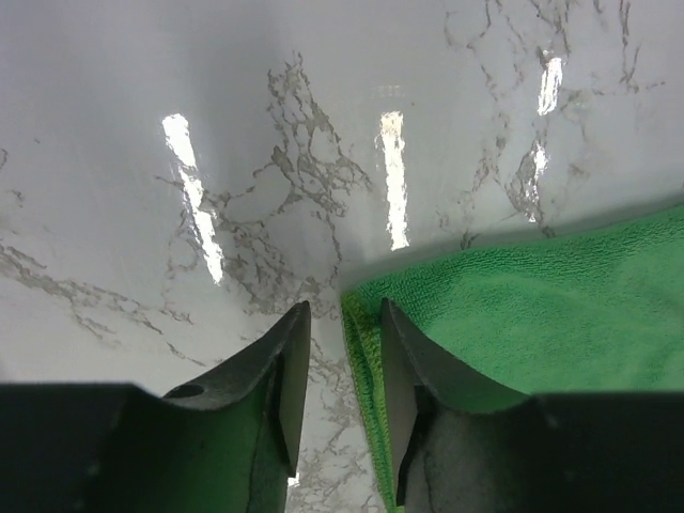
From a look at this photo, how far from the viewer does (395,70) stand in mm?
128

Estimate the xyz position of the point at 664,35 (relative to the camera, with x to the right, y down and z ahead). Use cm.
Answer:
(10.6, -7.4, 13.9)

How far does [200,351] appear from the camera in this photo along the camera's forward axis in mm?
163

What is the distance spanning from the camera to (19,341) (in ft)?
0.481

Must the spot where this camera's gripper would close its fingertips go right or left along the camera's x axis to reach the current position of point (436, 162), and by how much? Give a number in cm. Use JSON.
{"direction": "right", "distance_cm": 3.2}

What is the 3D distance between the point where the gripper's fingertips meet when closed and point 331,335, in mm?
26

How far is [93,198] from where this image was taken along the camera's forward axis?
0.129m

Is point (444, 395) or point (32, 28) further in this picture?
point (32, 28)

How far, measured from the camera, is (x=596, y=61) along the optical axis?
13.9cm

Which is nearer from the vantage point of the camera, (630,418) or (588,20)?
(630,418)

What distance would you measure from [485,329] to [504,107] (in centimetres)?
9.0

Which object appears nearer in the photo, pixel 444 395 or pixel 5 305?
pixel 444 395

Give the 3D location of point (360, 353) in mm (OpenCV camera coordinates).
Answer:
(5, 39, 171)

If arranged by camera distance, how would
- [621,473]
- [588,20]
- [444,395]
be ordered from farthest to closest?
[588,20] → [444,395] → [621,473]

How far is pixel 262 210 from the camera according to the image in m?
0.141

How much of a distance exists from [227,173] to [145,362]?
0.083 meters

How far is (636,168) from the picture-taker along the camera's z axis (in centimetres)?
16.1

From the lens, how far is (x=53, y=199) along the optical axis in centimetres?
12.7

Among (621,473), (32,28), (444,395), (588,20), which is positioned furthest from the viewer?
(588,20)

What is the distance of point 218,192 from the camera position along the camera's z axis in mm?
136

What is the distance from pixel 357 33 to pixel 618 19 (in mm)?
86

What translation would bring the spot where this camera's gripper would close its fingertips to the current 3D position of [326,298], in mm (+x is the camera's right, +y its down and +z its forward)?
(-7, -3, 13)

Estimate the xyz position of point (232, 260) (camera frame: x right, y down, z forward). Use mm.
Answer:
(-41, 1, 147)

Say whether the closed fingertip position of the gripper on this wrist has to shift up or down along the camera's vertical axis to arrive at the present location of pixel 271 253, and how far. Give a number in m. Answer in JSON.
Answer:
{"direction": "up", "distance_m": 0.020}

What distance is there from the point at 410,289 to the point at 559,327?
76mm

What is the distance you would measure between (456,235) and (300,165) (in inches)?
2.58
